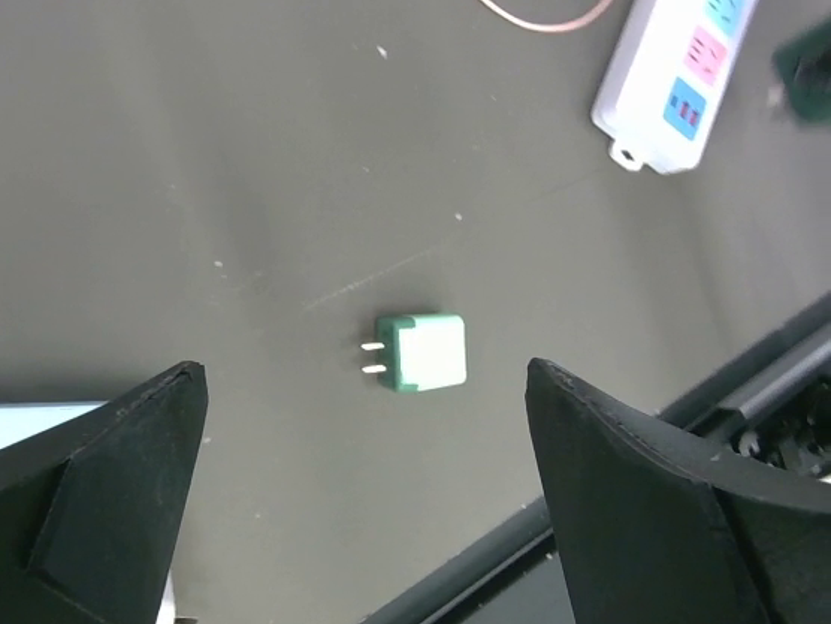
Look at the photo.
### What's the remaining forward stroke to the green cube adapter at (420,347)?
about 10.7cm

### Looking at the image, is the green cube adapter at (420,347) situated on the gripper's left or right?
right

